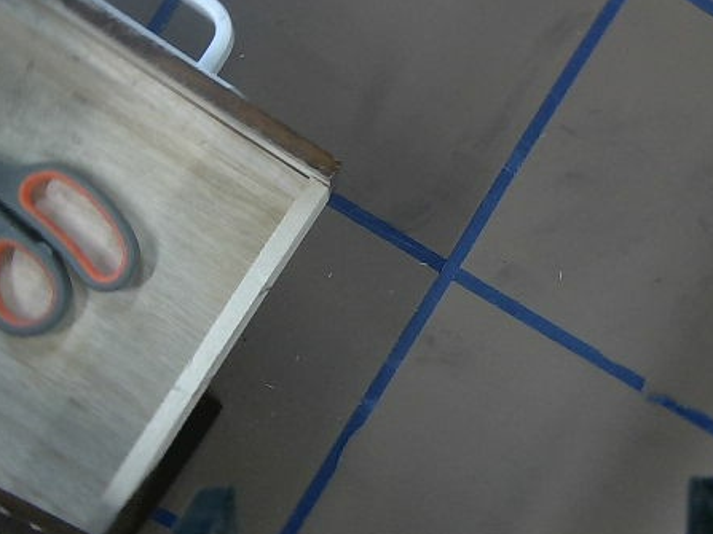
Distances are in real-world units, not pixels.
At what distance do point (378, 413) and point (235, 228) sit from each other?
189 mm

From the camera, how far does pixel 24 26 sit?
37.2 centimetres

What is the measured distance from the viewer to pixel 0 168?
36.4cm

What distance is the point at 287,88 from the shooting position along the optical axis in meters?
0.48

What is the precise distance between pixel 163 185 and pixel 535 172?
24.1cm

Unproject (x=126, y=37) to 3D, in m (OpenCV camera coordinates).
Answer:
(-0.095, -0.095, 0.307)

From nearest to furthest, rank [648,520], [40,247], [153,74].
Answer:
[153,74]
[40,247]
[648,520]

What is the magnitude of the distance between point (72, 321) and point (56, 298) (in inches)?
0.62

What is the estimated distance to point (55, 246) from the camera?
0.36 m

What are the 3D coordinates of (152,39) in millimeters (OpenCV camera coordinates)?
(-86, -96, 312)

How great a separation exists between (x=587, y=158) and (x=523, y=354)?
0.14 meters

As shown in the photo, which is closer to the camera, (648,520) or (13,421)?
(13,421)

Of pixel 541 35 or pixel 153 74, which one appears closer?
pixel 153 74

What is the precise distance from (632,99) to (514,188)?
0.322 ft

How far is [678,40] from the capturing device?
18.57 inches

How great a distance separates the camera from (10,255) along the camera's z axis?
371 mm

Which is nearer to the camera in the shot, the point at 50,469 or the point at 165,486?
the point at 50,469

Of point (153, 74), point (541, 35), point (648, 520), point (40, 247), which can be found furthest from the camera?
point (648, 520)

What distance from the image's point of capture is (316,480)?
507mm

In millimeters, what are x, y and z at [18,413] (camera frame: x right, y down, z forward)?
(-163, 71, 373)

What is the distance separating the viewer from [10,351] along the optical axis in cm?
37.2

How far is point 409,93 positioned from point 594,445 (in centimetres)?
26.8

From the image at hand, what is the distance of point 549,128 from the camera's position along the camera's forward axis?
0.48m
